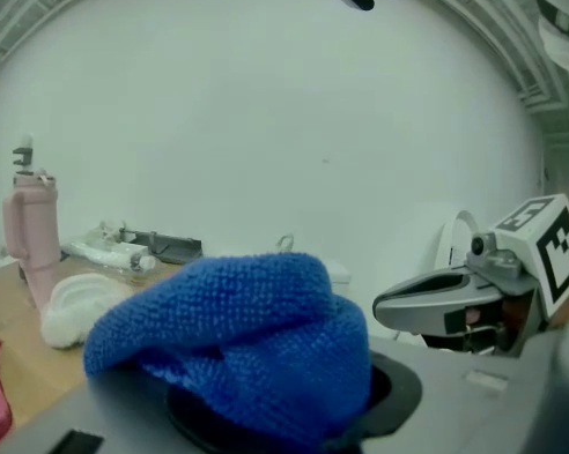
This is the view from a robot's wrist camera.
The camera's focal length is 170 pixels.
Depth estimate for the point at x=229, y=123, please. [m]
Looks like 0.554 m.
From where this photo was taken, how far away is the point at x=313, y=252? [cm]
Around 64.1 cm.
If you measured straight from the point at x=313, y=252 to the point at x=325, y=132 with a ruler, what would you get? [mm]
Looks like 440 mm.
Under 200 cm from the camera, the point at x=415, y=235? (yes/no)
yes
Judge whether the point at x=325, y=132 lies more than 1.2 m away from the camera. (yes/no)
no
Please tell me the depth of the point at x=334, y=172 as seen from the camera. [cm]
It's roughly 60.2 cm from the lens.
